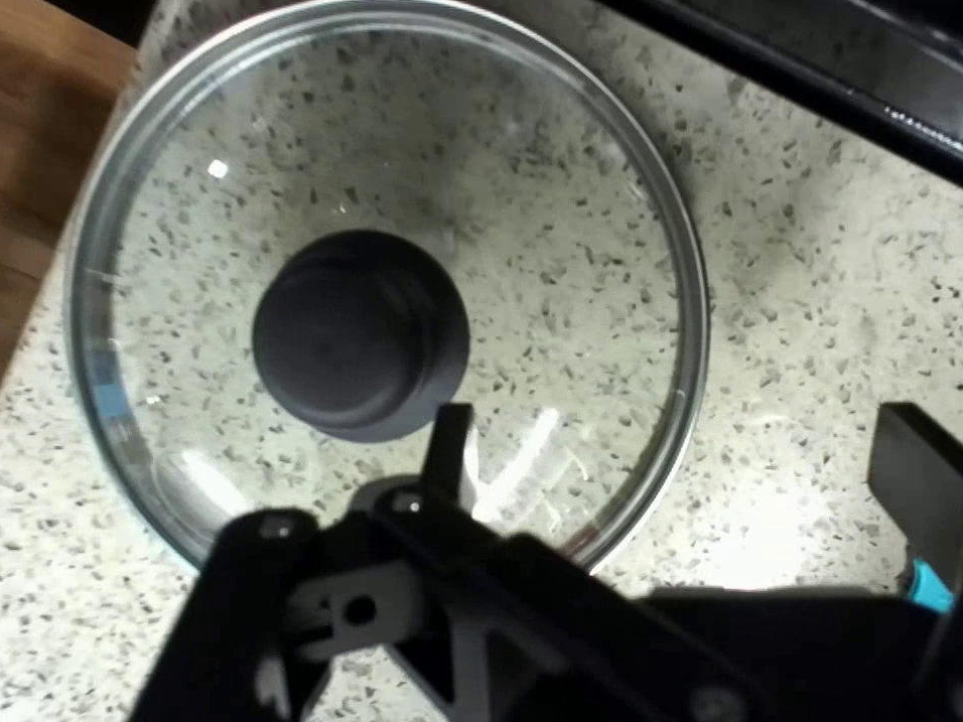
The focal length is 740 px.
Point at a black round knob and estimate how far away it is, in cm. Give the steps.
Pixel: (359, 320)
Opposite edges: (273, 281), (454, 390)
Apparent size = sqrt((454 - 273)^2 + (390 - 281)^2) = 211 px
Physical size: about 5.3 cm
Depth = focal length * physical size / apparent size = 740 * 5.3 / 211 = 18.6 cm
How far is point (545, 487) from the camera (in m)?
0.23
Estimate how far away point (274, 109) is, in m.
0.23
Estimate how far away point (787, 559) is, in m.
0.23
